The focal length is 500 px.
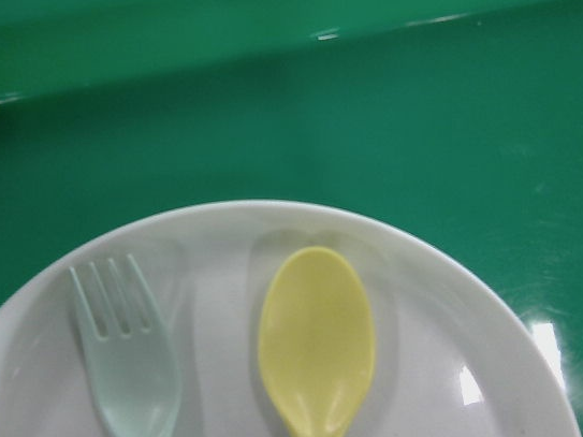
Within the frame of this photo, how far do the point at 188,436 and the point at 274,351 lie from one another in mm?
36

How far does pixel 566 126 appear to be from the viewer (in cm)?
15.7

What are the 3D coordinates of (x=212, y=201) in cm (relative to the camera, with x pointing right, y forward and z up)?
(-2.4, 15.1, 0.5)

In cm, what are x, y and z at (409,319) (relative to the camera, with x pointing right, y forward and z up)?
(3.5, 14.9, -3.0)

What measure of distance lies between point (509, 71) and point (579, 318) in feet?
0.265

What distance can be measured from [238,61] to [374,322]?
0.087m

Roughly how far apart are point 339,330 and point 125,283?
0.063 m

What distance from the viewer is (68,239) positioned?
0.148m

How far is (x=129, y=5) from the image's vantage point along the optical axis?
120 mm

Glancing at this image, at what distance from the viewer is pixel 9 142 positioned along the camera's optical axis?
14.5 centimetres

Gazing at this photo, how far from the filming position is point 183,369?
145 mm

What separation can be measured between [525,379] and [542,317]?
0.071 feet

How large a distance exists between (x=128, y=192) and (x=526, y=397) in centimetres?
13.3

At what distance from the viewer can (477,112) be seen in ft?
0.509

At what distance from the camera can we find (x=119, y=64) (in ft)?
0.459

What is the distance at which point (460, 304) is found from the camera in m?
0.148

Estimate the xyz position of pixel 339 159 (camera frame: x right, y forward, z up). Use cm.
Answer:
(1.5, 15.3, 1.8)

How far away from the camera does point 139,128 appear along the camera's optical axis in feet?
0.485
